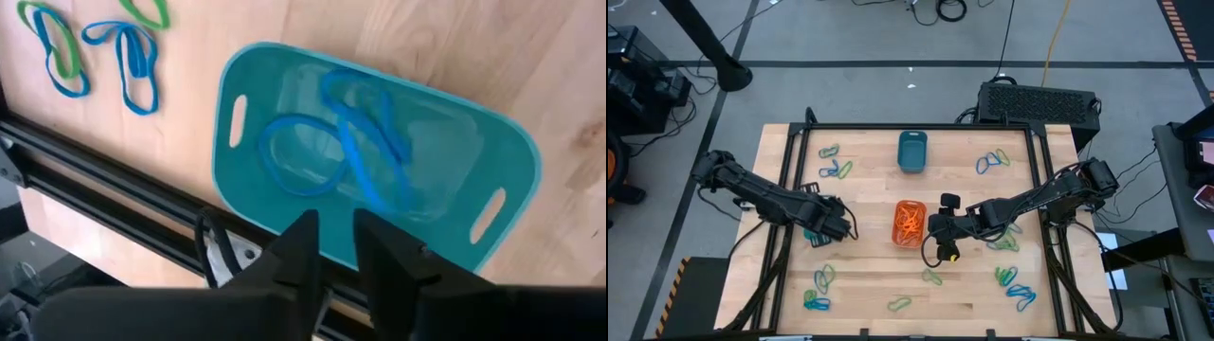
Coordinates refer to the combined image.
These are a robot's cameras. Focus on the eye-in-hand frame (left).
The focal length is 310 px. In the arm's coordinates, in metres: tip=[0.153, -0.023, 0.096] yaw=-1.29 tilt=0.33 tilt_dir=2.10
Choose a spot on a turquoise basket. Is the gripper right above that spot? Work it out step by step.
Turquoise basket: at (516, 151)
Going straight down, the gripper lands at: (370, 140)
Error right in the picture ≈ 0.067 m
Error up in the picture ≈ 0.016 m (measured parallel to the ground, though from here the point appears below the landing spot)
Picture right, in the arm's axes = (cos(yaw), sin(yaw)) = (cos(-1.29), sin(-1.29)) = (0.277, -0.961)
Picture up, in the arm's axes = (-sin(yaw), cos(yaw)) = (0.961, 0.277)
Move = error right * picture right + error up * picture up = 0.067 * (0.277, -0.961) + 0.016 * (0.961, 0.277) = (0.034, -0.060) m
New position = tip + move = (0.153, -0.023) + (0.034, -0.060) = (0.187, -0.083) m
Distance to move = sqrt(0.034^2 + (-0.060)^2) = 0.069 m
Lined up (within 0.02 m)? 0.069 >= 0.02, so no
